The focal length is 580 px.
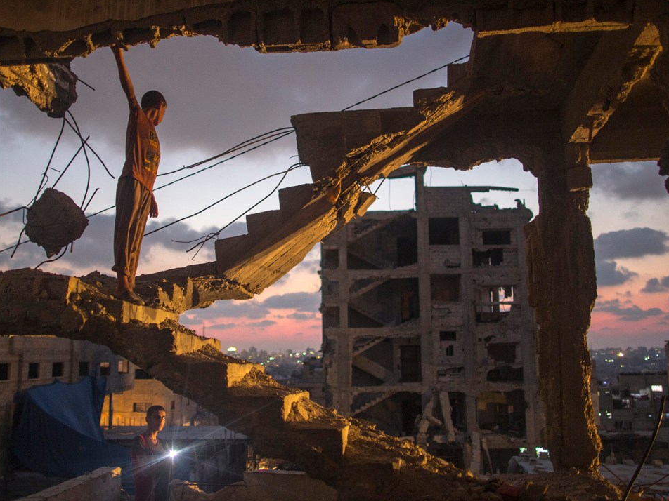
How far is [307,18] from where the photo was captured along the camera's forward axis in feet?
17.6

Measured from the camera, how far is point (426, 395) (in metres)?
30.6

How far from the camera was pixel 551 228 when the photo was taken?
832cm

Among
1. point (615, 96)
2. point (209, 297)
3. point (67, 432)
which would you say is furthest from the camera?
point (67, 432)

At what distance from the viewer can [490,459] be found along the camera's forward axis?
3080 cm

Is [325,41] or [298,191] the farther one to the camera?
[298,191]

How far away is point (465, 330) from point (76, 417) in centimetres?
1931

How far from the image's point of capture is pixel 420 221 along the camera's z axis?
31828 millimetres

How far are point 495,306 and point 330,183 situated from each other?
89.1 feet

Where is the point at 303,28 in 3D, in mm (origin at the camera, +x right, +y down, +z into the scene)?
(-276, -2052, 5347)

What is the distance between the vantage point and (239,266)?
747cm

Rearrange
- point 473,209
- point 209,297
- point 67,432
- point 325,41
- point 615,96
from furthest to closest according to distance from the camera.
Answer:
1. point 473,209
2. point 67,432
3. point 209,297
4. point 615,96
5. point 325,41

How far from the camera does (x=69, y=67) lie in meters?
7.62

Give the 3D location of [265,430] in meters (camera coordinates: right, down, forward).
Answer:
(-0.64, 1.69, 5.51)

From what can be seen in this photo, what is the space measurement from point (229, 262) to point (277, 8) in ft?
10.7

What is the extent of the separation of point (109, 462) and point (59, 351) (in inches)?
401

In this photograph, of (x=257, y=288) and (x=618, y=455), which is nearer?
(x=257, y=288)

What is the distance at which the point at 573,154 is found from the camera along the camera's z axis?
26.8 feet

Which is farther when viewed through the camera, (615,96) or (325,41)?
(615,96)

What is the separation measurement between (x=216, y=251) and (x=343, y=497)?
3.53 metres

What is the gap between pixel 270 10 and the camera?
5378mm

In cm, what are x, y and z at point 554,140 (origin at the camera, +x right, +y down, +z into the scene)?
(328, -164, 852)

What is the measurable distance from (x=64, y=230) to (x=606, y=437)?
39.8 metres
